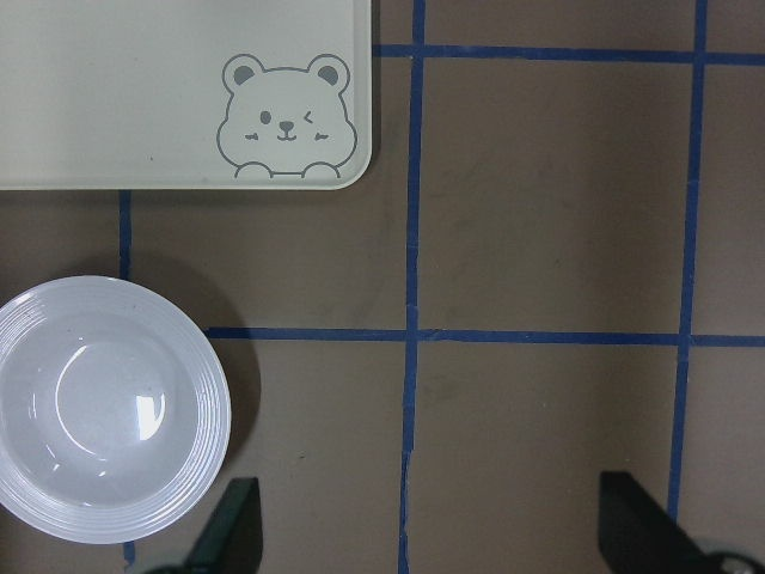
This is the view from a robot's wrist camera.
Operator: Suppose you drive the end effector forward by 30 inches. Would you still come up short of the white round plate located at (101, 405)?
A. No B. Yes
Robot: A
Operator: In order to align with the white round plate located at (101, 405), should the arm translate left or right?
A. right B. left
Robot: B
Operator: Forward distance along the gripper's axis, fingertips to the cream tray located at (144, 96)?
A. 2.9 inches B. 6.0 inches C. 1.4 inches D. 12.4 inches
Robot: D
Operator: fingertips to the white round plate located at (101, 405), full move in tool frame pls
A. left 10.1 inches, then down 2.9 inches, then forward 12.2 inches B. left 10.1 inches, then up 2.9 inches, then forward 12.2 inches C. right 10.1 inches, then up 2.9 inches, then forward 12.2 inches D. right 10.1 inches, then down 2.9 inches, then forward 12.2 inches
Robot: A
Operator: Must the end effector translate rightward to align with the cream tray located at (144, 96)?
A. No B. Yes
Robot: A
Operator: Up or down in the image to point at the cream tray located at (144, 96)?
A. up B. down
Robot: A
